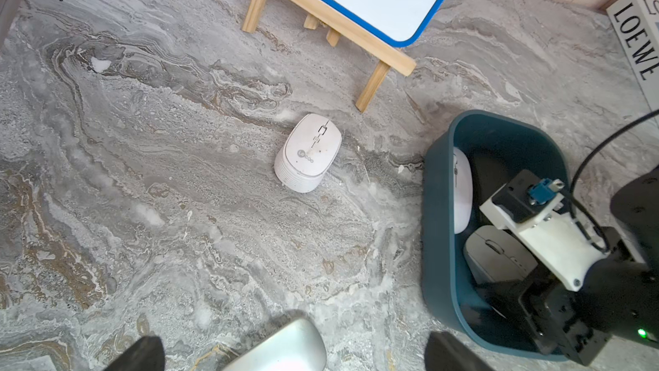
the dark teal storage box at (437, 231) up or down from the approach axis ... Down
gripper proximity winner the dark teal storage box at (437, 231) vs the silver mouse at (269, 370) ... The silver mouse
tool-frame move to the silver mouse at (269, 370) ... 2.5 centimeters to the left / 17.3 centimeters down / 9.5 centimeters forward
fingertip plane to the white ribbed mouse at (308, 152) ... 22.6 centimeters
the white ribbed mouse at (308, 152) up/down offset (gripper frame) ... 2.3 centimeters down
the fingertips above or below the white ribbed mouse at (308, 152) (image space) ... Below
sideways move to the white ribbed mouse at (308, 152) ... 1.4 centimeters to the right
